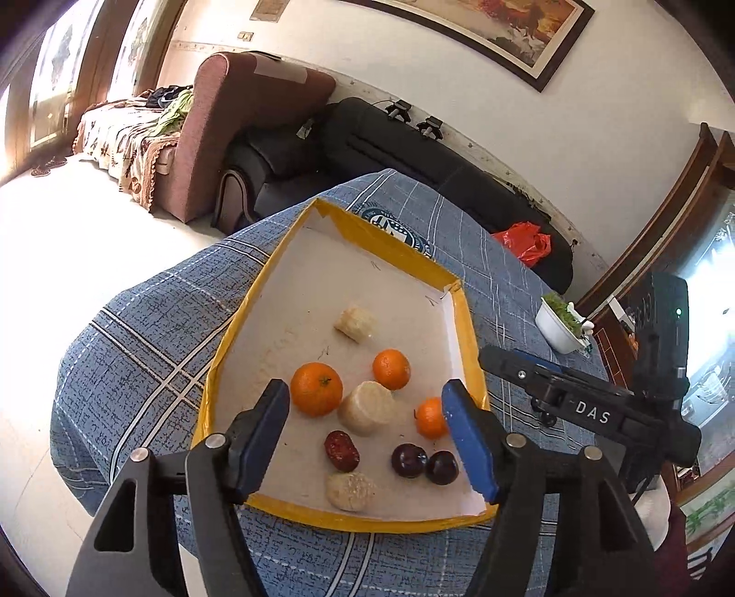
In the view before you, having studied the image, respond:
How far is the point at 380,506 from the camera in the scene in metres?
0.17

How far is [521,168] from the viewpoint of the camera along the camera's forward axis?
4.757 feet

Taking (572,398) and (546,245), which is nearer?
(572,398)

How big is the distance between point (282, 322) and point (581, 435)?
1.731 feet

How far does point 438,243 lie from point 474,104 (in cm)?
146.5

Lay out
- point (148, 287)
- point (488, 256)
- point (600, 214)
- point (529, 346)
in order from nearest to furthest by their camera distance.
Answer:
point (148, 287)
point (529, 346)
point (488, 256)
point (600, 214)

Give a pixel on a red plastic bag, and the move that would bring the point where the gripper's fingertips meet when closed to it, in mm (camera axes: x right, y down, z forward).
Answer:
(526,241), offset (737, -345, 994)

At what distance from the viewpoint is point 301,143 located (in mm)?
1297

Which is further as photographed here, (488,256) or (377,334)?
(488,256)

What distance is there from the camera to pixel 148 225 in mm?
1113

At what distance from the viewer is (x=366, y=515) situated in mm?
158

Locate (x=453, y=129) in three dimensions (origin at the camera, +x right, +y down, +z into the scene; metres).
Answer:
(0.544, -1.123, 1.450)

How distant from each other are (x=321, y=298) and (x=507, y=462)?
23.3cm

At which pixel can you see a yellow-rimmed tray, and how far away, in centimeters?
(221, 354), 14.3 centimeters

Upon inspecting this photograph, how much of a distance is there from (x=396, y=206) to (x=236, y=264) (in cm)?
40.6

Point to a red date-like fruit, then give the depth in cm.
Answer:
(341,451), 16.7 cm

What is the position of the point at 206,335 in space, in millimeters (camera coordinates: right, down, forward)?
(-121, 20, 189)

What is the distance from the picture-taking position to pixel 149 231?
1102mm

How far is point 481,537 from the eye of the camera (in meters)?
0.17

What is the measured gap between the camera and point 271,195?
1.16 m
